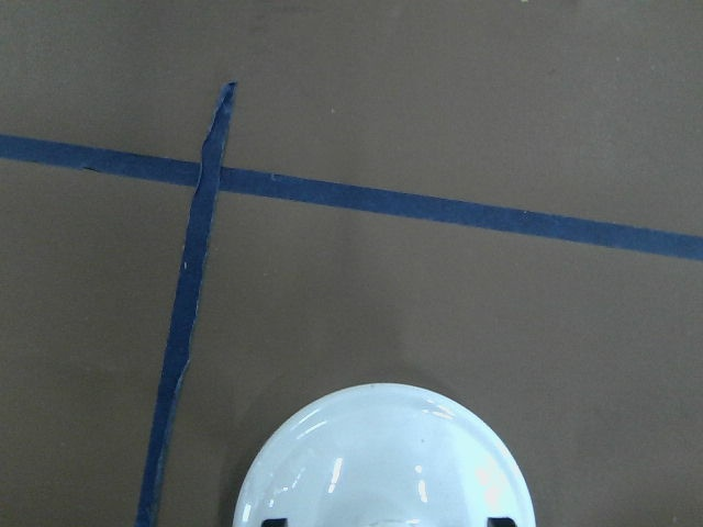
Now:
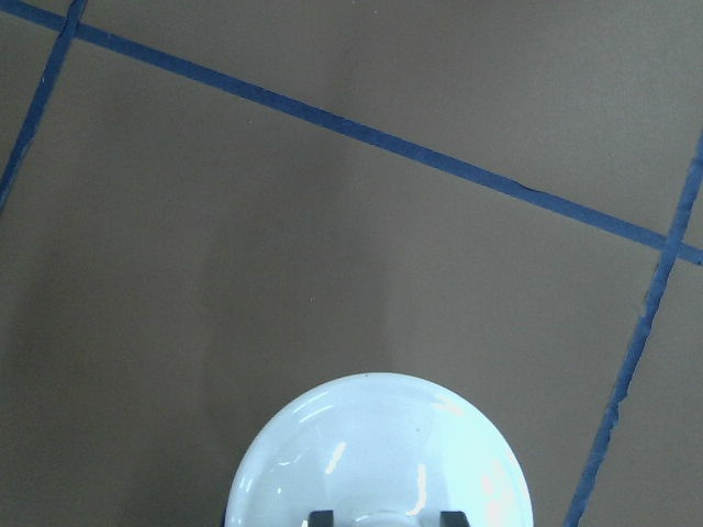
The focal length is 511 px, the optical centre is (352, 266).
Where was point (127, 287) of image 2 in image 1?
out of view
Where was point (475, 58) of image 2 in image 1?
out of view
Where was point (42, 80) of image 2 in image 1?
[186, 267]
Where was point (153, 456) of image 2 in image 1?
out of view
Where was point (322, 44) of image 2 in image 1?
[597, 126]
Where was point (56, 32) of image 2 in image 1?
[193, 190]
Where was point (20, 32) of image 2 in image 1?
[135, 199]
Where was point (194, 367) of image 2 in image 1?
out of view
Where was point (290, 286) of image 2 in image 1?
[645, 508]
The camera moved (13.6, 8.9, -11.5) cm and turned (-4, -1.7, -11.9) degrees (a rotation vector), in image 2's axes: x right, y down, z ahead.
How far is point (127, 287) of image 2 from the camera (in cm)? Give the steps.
Match in image 1: out of view, so can't triangulate
Depth: about 31.1 cm
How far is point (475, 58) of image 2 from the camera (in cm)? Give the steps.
Match in image 1: out of view, so can't triangulate
Depth: about 31.7 cm
